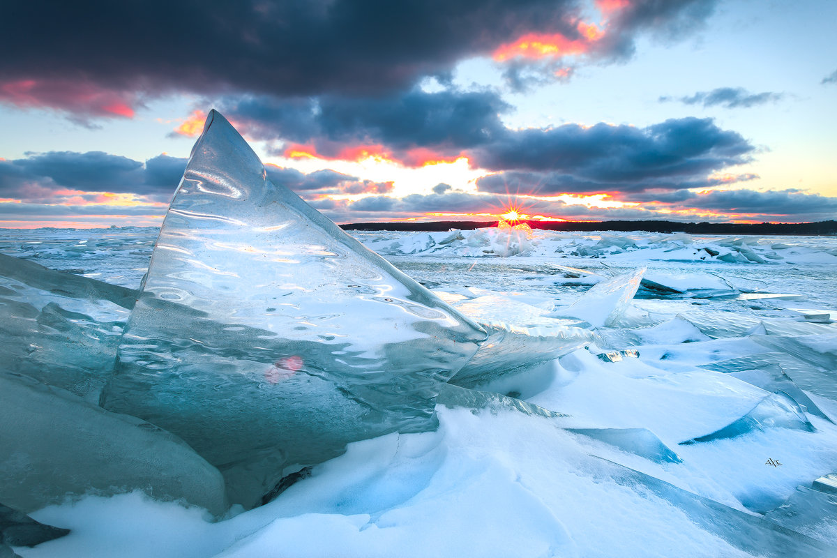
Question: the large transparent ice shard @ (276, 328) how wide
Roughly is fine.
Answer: Approx. 75 cm

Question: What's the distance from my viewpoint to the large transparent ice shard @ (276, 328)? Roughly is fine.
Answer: Approx. 107 cm

